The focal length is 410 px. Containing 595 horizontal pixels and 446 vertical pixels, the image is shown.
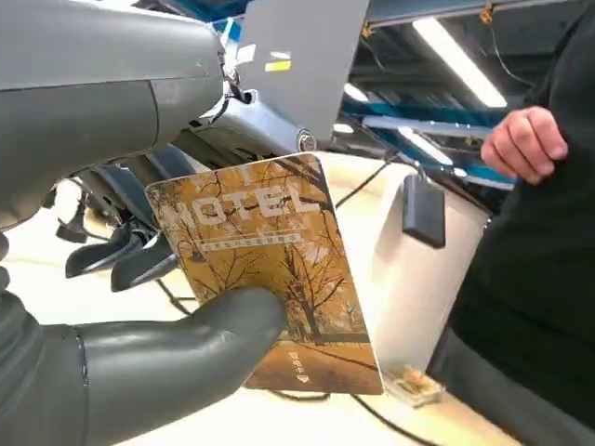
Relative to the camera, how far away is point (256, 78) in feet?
2.235

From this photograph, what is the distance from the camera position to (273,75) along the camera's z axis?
663 mm

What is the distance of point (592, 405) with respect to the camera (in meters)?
0.503

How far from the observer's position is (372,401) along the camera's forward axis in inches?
17.10

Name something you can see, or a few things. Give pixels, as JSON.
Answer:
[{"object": "hotel card", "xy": [272, 251]}]
